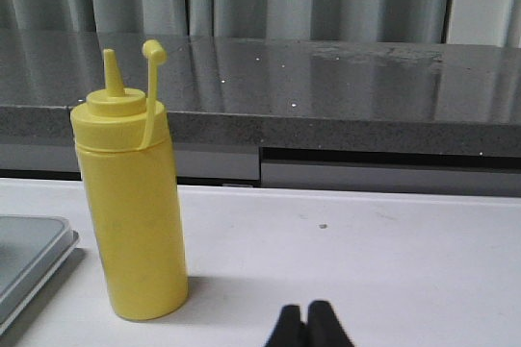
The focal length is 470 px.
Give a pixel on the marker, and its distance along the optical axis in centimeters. I'd need a view that shows the marker, and this one doesn't.
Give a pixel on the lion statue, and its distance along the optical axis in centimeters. I can't spot any lion statue.
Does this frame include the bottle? yes
